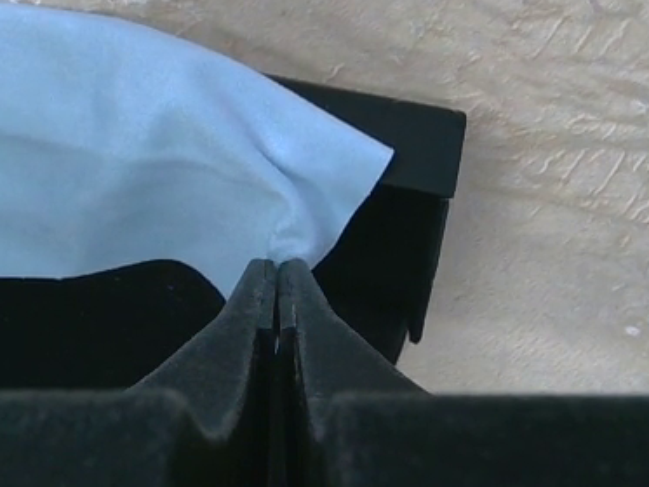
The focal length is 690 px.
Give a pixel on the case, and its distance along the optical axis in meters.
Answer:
(420, 200), 0.146 meters

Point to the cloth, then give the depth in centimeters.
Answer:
(63, 148), 14.8 centimeters

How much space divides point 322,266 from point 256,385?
0.073 metres

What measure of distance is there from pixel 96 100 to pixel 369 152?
2.38 inches

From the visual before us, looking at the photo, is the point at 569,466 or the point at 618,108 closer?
the point at 569,466

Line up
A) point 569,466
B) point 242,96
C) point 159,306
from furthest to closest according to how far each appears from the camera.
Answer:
1. point 159,306
2. point 242,96
3. point 569,466

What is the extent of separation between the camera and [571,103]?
0.555ft

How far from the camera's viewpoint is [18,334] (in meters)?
0.166

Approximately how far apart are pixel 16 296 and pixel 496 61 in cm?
13.1

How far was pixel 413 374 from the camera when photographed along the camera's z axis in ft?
0.625

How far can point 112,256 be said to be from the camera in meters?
0.162

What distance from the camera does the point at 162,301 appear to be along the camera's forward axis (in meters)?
0.165

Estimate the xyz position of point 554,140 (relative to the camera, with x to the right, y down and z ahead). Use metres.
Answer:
(0.057, -0.026, 0.172)

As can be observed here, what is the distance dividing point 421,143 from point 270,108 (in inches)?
1.30

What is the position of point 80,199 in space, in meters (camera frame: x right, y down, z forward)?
(-0.056, -0.010, 0.153)

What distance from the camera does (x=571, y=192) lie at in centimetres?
17.5

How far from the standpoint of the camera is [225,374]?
8.5cm

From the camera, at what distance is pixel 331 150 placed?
0.466 feet

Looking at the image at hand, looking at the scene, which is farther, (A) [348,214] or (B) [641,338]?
(B) [641,338]
